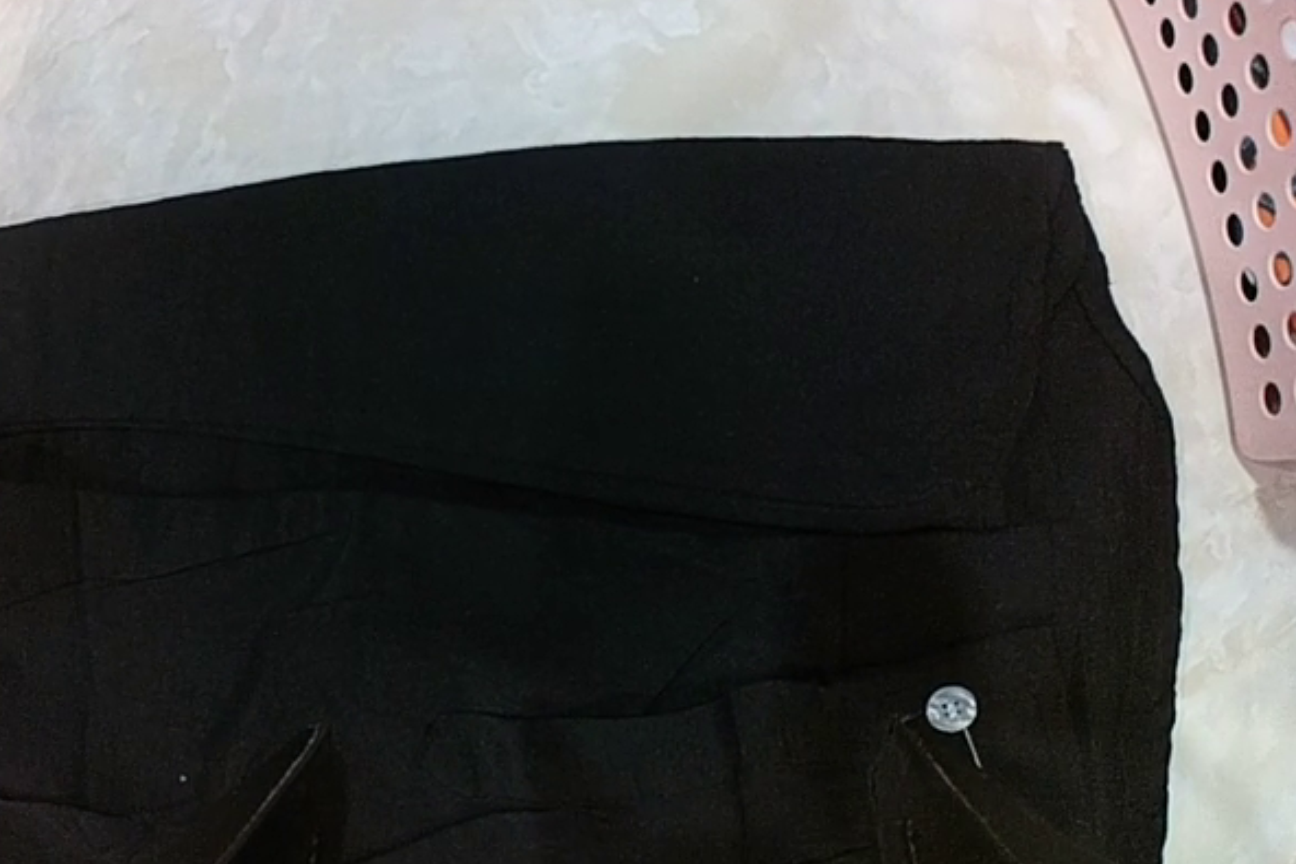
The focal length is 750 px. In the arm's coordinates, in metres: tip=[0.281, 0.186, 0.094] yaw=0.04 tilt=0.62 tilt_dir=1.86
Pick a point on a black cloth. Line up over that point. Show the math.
Black cloth: at (605, 477)
Going straight down, the gripper lands at: (662, 669)
Offset right in the picture ~ -0.013 m
Offset up in the picture ~ 0.045 m
Picture right, in the arm's axes = (cos(yaw), sin(yaw)) = (cos(0.04), sin(0.04)) = (0.999, 0.040)
Picture up, in the arm's axes = (-sin(yaw), cos(yaw)) = (-0.040, 0.999)
Move = offset right * picture right + offset up * picture up = -0.013 * (0.999, 0.040) + 0.045 * (-0.040, 0.999) = (-0.015, 0.044) m
Goal = tip + move = (0.281, 0.186) + (-0.015, 0.044) = (0.266, 0.230) m
Length of the move = sqrt((-0.015)**2 + 0.044**2) = 0.046 m
Lined up before the move (within 0.02 m)? 0.046 >= 0.02, so no
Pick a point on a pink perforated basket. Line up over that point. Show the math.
Pink perforated basket: at (1213, 101)
Going straight down, the gripper lands at: (662, 669)
Offset right in the picture ~ 0.153 m
Offset up in the picture ~ 0.129 m
Picture right, in the arm's axes = (cos(yaw), sin(yaw)) = (cos(0.04), sin(0.04)) = (0.999, 0.040)
Picture up, in the arm's axes = (-sin(yaw), cos(yaw)) = (-0.040, 0.999)
Move = offset right * picture right + offset up * picture up = 0.153 * (0.999, 0.040) + 0.129 * (-0.040, 0.999) = (0.148, 0.135) m
Goal = tip + move = (0.281, 0.186) + (0.148, 0.135) = (0.429, 0.321) m
Length of the move = sqrt(0.148**2 + 0.135**2) = 0.200 m
Lined up before the move (within 0.02 m)? 0.200 >= 0.02, so no
